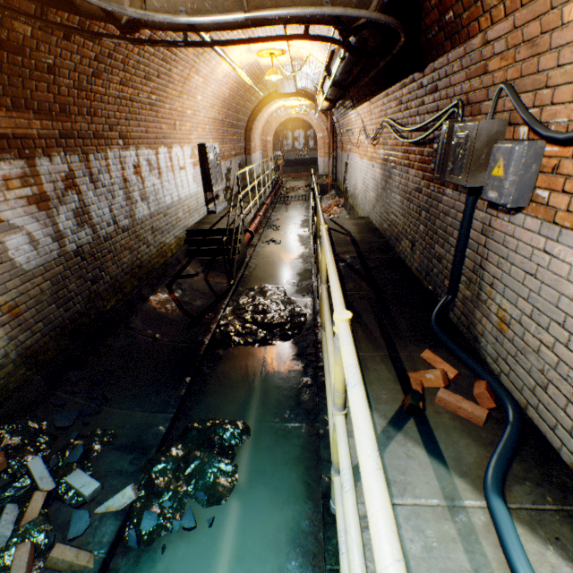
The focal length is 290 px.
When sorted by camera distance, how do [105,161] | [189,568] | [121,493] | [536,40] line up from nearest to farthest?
[536,40]
[189,568]
[121,493]
[105,161]

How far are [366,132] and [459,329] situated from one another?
5697mm

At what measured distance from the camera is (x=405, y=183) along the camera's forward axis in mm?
4426

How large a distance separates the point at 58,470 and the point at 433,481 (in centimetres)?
313

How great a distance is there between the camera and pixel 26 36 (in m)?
2.75

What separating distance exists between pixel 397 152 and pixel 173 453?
519 cm

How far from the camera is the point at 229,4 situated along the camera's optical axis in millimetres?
1848

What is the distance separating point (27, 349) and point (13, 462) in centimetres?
110

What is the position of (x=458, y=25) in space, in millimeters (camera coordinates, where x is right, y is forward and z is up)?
(1408, 2340, 2131)

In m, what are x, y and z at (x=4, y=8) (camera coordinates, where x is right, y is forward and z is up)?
(-1.50, 1.53, 1.48)

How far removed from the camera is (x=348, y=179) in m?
10.5

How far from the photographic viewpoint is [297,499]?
100 inches

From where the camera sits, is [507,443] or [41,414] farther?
[41,414]

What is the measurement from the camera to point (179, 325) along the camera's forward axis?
4816 mm

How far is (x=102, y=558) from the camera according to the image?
2.16 meters

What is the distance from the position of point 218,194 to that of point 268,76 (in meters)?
3.83

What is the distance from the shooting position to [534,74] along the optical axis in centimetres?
177

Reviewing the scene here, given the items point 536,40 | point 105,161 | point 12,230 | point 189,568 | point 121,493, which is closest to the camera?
point 536,40

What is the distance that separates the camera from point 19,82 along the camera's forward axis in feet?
9.39

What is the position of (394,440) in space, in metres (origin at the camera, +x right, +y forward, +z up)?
(0.73, 1.93, -1.04)

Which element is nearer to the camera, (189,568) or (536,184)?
(536,184)

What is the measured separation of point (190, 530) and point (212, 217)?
24.1 ft

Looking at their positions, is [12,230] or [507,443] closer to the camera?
[507,443]
